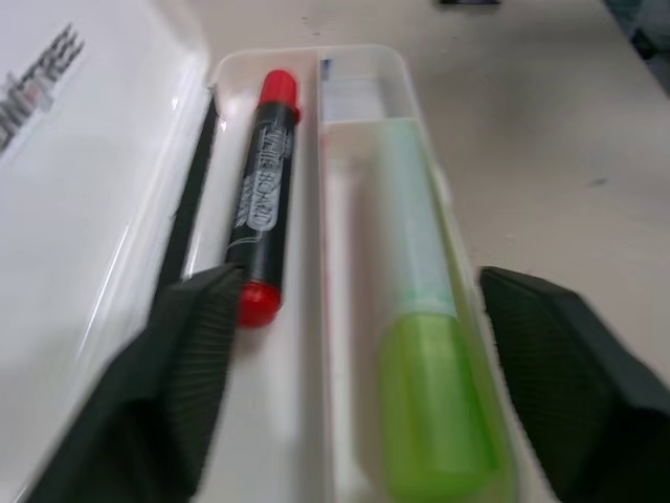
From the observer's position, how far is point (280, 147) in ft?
0.51

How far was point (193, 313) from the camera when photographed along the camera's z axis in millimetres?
71

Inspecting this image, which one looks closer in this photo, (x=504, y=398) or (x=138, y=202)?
(x=504, y=398)

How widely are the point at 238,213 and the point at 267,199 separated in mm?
11

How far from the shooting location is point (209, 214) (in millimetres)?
150

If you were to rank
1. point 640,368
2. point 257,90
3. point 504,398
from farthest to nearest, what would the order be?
point 257,90, point 504,398, point 640,368

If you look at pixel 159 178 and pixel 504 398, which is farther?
pixel 159 178

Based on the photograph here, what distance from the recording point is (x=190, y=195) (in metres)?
0.15

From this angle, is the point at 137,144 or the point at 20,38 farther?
the point at 137,144

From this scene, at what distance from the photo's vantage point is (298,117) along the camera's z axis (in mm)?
177

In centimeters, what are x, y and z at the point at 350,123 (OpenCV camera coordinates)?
(0.6, -4.8, 15.2)

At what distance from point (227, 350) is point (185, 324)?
0.083ft

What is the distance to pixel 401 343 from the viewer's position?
10.1 centimetres

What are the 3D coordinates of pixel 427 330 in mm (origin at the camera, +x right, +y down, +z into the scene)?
(23, 19, 100)

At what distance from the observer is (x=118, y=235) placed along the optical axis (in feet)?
0.43

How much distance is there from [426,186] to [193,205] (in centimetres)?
8.3

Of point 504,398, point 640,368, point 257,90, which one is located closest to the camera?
point 640,368

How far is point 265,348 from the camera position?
0.12 m

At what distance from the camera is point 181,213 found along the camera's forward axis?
0.15m

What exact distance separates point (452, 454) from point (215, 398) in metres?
0.05

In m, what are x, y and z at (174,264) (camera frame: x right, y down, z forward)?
(-0.052, 0.004, 0.134)

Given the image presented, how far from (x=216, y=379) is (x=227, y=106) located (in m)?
0.14

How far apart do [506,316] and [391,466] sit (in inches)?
1.66
